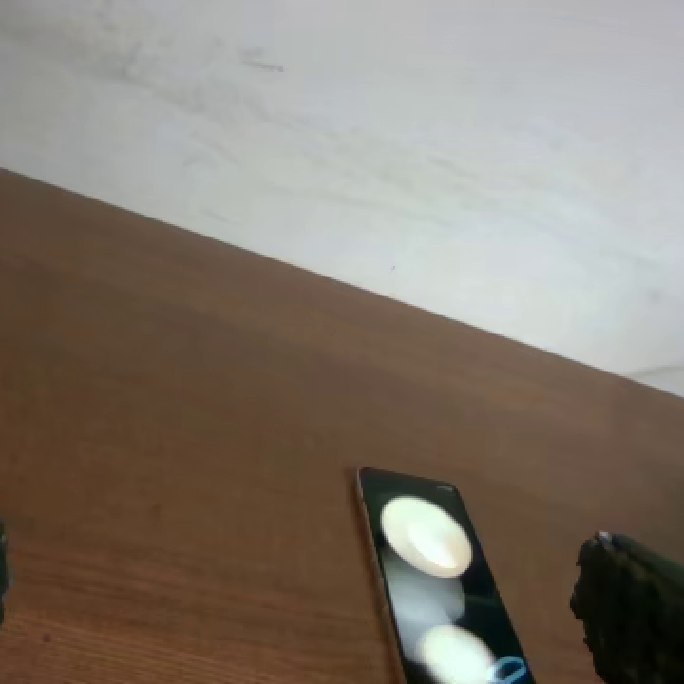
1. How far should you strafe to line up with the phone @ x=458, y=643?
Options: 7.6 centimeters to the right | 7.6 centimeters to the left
7.6 centimeters to the right
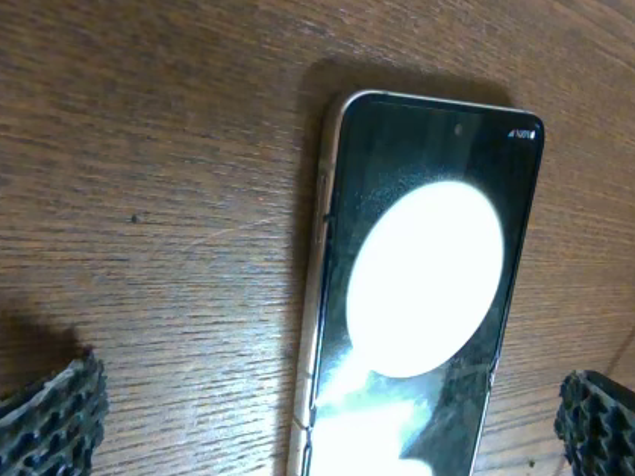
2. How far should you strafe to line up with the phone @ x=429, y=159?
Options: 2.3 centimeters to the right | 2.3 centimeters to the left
2.3 centimeters to the right
